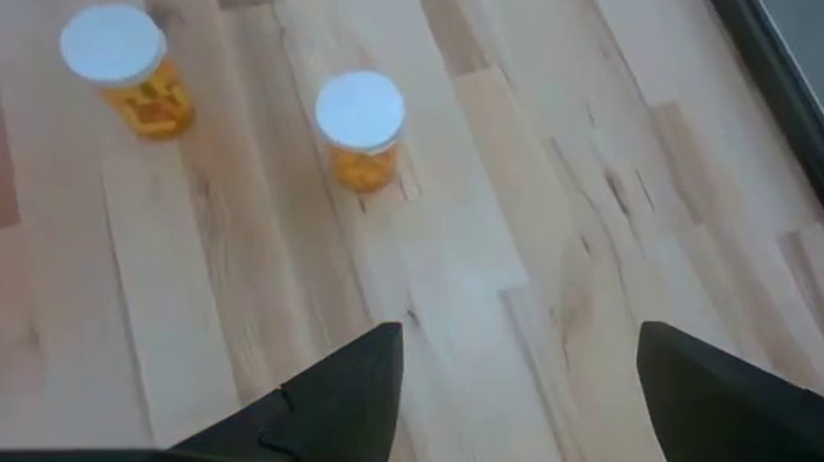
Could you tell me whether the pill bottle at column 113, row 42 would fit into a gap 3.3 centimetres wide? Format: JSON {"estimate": false}
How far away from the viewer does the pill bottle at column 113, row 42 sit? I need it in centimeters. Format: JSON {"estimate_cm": 26.2}
